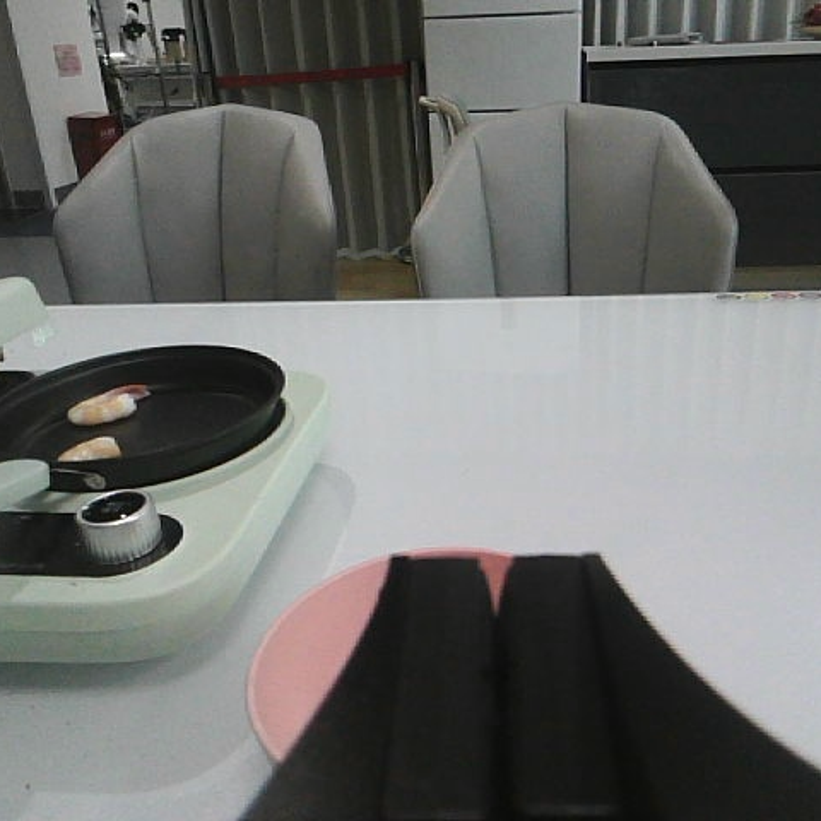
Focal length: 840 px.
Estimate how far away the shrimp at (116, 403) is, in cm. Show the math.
Actual size ≈ 5.2 cm
Endpoints: (71, 421), (149, 391)
Apparent size = √((149 − 71)² + (421 − 391)²) = 84 px
Depth = focal length × actual size ÷ apparent size = 840 × 5.2 ÷ 84 = 52.0 cm
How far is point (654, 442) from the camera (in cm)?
59.4
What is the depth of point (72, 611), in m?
0.348
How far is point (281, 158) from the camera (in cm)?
141.4
